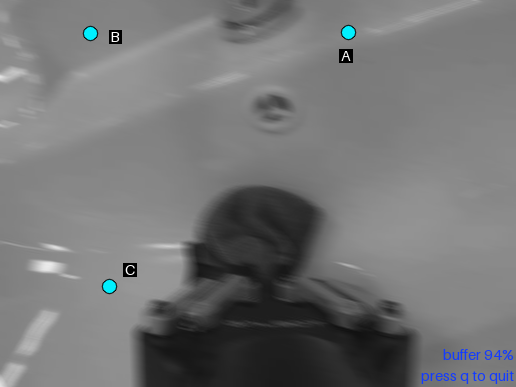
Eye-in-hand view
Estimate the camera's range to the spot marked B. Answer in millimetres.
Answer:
roughly 267 mm
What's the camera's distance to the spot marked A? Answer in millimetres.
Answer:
roughly 185 mm
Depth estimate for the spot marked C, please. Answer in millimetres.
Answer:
roughly 262 mm
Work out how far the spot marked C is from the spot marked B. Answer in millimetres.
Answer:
roughly 202 mm
